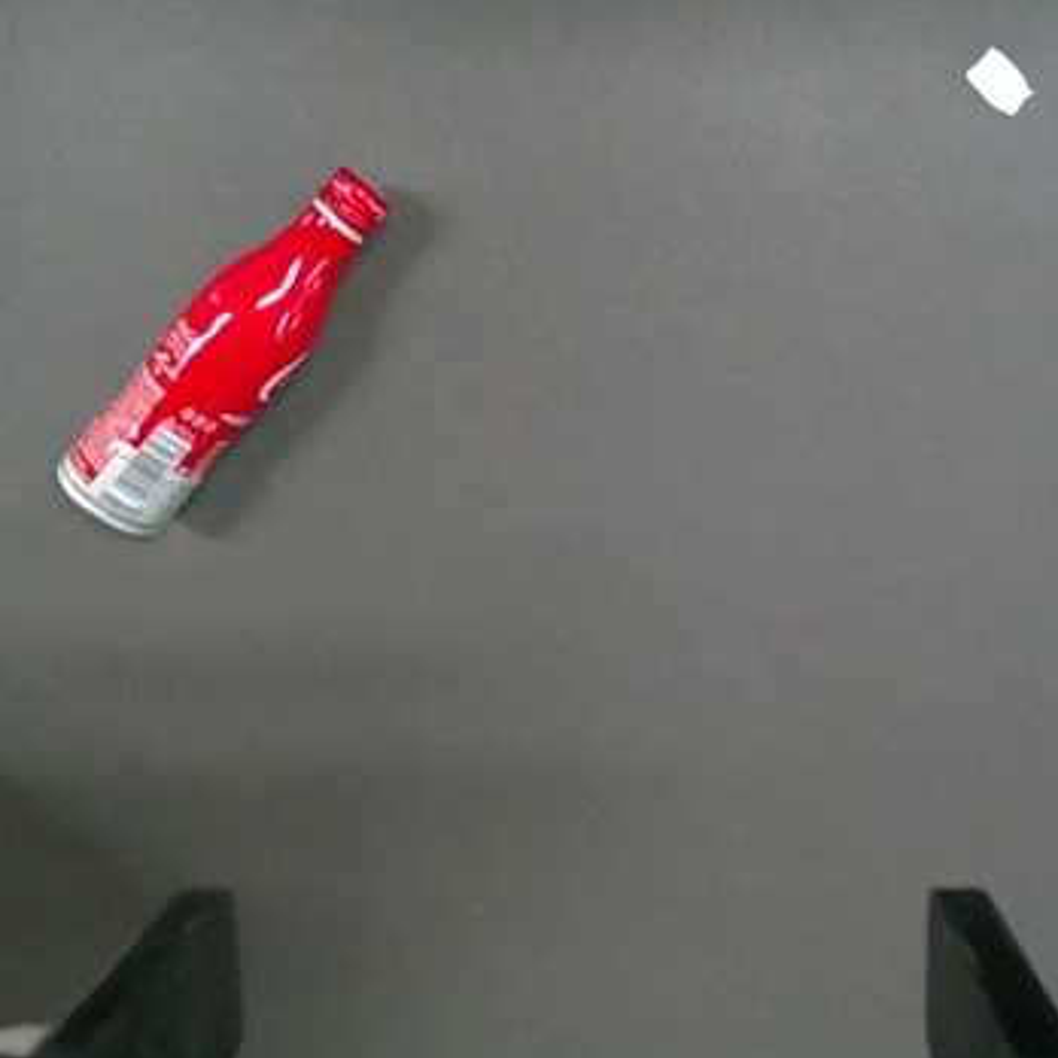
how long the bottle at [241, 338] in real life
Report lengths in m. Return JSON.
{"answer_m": 0.189}
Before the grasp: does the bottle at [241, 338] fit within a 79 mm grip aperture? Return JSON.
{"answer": true}
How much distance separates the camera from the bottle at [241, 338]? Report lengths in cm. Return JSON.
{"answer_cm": 50.2}
